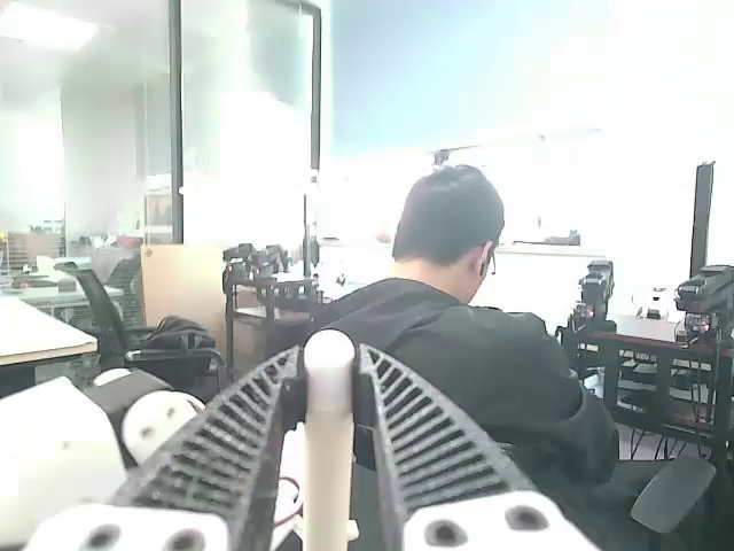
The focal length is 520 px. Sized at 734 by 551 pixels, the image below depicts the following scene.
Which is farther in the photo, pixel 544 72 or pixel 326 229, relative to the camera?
pixel 326 229

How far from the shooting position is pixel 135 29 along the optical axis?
9.663 feet

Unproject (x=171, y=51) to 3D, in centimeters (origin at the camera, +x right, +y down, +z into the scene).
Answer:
(-112.2, -129.9, 307.4)

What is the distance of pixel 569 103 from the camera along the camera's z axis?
2510 millimetres

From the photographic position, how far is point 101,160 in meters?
2.884

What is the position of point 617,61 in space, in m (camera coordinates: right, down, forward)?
(1.148, -0.942, 2.338)

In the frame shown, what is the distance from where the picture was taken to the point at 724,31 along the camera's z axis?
204.4cm

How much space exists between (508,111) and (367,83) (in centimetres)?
105.6

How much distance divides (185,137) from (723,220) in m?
2.809

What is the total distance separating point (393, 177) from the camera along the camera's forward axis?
128.77 inches

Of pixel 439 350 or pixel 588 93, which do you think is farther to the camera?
pixel 588 93

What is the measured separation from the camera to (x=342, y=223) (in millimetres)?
3543

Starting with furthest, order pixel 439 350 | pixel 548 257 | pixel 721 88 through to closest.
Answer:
pixel 548 257
pixel 721 88
pixel 439 350

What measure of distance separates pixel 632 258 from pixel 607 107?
70.2 cm

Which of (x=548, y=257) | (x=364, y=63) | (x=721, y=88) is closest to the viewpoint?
(x=721, y=88)

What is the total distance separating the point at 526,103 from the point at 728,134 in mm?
912

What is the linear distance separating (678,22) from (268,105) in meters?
2.362

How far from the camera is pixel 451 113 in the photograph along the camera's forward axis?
9.702ft

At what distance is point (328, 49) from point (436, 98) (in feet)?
3.411

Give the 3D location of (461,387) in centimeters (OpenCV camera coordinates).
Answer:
(12.8, 14.8, 66.5)

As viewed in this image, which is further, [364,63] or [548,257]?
[364,63]

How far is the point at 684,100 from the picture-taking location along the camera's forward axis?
2166mm

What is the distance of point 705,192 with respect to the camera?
1.574 m
